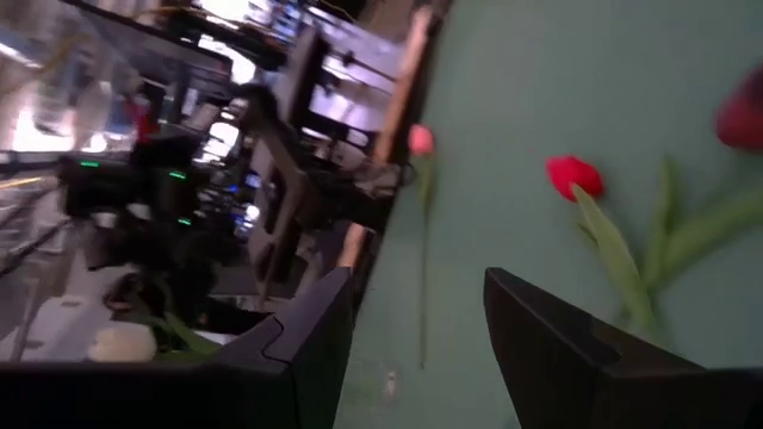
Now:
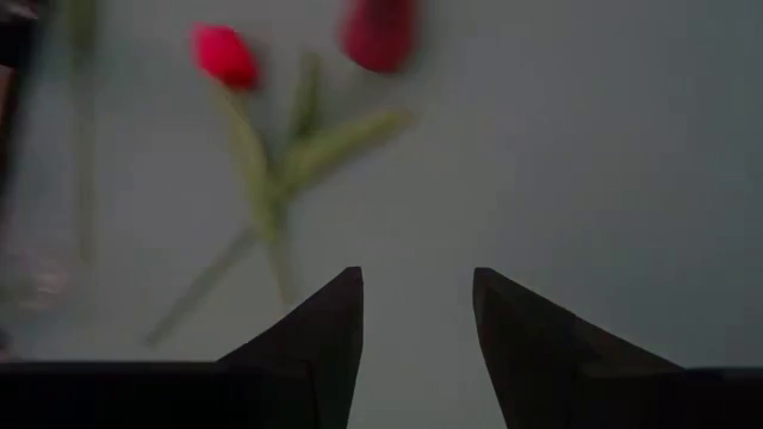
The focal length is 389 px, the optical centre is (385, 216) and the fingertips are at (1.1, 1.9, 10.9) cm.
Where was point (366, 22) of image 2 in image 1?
[752, 109]
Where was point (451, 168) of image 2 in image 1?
out of view
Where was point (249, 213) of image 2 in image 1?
[621, 301]
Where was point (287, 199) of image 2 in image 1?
[660, 286]
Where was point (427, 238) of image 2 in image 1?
out of view
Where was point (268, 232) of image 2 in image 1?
[647, 316]
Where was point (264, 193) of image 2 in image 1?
[635, 281]
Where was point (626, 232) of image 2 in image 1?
out of view
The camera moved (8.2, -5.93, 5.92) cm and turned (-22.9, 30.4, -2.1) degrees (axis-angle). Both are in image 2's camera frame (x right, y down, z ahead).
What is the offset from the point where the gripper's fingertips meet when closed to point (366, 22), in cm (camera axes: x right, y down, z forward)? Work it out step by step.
Match in image 1: (752, 109)
Lens distortion: small
Without the rotation = (752, 109) rotated by (22.9, -30.4, 2.1) degrees = (508, -18)
Parallax in x = 508 - 366 = 142 px
Pixels from centre = 508 - 385 = 123 px
Depth = (focal length * move right - pixels from centre * move ahead) / parallax = (389 * 8.2 - 123 * 5.92) / 142 = (3189.8 - 728.16) / 142 = 2461.64 / 142 = 17.3 cm
Right of the camera = (x - centre x) * depth / focal length = (366 - 385) * 17.3 / 389 = -0.8 cm
Down from the camera = (y - centre y) * depth / focal length = (22 - 216) * 17.3 / 389 = -8.6 cm
From the fingertips = (right, down, depth) - fingertips = (-0.8, -8.6, 17.3) - (1.1, 1.9, 10.9) = (-1.9, -10.5, 6.4) cm
Between the fingers? no
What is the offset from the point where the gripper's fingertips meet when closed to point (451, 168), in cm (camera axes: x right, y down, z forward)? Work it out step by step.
Match in image 1: out of view, so can't triangulate
Depth by eye ≈ 19.1 cm
Right of the camera = (x - centre x) * depth / focal length = (451 - 385) * 19.1 / 389 = 3.2 cm
Down from the camera = (y - centre y) * depth / focal length = (168 - 216) * 19.1 / 389 = -2.4 cm
From the fingertips = (right, down, depth) - fingertips = (3.2, -2.4, 19.1) - (1.1, 1.9, 10.9) = (2.1, -4.3, 8.2) cm
Between the fingers? no
